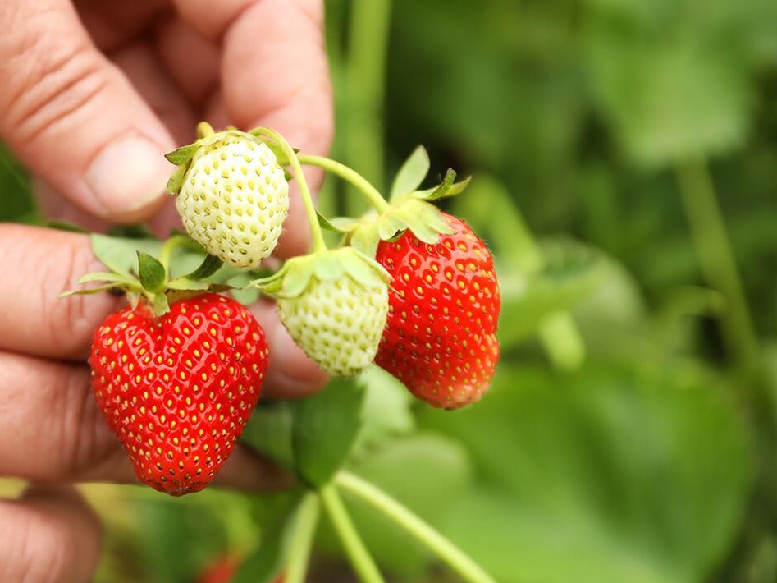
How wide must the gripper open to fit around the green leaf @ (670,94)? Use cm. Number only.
5.0

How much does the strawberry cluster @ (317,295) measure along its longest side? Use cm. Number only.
6.4

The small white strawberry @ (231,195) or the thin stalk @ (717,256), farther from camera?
thin stalk

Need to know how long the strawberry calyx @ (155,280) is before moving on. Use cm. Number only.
2.8

